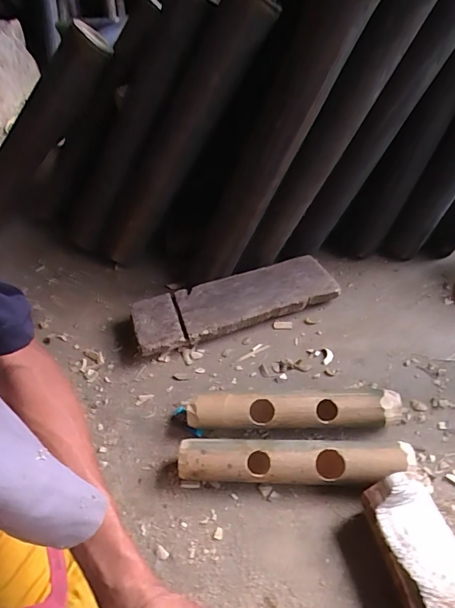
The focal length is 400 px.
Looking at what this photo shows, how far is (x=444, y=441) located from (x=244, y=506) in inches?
10.36

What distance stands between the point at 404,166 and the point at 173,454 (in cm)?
53.4

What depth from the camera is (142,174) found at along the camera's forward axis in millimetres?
766

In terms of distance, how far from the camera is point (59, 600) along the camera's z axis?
383mm

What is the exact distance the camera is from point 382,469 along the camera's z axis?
1.453 feet

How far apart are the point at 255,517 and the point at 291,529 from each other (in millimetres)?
42

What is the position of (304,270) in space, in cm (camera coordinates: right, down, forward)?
(13.4, -5.8, 69.8)

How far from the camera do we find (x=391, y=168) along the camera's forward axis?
60.8 centimetres

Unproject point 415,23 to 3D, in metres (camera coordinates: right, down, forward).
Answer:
(0.191, -0.284, 0.406)

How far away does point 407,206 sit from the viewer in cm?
67.5

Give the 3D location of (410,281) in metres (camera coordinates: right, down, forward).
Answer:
(0.321, -0.039, 0.701)

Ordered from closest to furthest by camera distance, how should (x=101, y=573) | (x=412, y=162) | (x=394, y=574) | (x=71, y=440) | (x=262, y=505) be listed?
(x=101, y=573) < (x=71, y=440) < (x=394, y=574) < (x=262, y=505) < (x=412, y=162)

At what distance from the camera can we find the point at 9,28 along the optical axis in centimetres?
203.3

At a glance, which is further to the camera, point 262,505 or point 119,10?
point 119,10

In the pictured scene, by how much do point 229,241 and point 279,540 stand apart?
18.48 inches

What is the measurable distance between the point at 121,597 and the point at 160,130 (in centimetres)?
64.1

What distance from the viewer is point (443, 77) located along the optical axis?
494 mm

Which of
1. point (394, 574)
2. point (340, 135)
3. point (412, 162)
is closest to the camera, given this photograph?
point (394, 574)

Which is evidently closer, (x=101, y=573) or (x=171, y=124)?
(x=101, y=573)

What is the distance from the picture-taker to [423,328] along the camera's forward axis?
0.63m

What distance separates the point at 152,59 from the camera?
686mm

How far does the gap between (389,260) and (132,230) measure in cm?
50.9

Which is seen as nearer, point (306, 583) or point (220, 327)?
point (306, 583)
